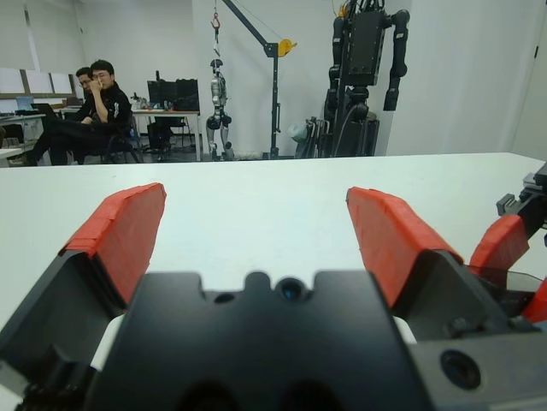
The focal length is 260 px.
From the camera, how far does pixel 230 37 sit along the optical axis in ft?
11.762

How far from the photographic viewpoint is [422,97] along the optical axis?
10.825 feet

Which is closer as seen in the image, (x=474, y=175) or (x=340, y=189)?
(x=340, y=189)

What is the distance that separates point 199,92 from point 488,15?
12.386 ft

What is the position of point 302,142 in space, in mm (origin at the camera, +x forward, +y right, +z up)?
(3851, 686, 1088)

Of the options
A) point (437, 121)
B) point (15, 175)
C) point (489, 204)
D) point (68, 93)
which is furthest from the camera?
point (68, 93)

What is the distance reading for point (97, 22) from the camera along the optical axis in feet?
12.827

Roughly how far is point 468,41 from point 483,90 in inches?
24.89

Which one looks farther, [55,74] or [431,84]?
[55,74]

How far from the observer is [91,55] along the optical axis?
410.1 centimetres

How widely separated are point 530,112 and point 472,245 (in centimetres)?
453.3

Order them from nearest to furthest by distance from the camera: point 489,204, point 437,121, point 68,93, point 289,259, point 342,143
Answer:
point 289,259, point 489,204, point 342,143, point 437,121, point 68,93

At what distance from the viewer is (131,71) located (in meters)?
4.134

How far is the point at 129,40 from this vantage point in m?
3.976

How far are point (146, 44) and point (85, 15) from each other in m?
1.040

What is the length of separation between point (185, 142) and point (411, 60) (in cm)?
350.5

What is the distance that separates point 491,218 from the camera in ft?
1.181

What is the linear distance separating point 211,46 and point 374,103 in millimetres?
2374

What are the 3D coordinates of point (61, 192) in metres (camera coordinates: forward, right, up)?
(0.450, -0.345, 0.041)

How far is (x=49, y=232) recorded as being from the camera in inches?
12.10

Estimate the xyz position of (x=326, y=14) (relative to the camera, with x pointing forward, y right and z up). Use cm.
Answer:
(343.8, 92.7, 269.2)

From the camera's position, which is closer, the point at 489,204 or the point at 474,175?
the point at 489,204

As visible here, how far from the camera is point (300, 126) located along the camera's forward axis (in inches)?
151.83
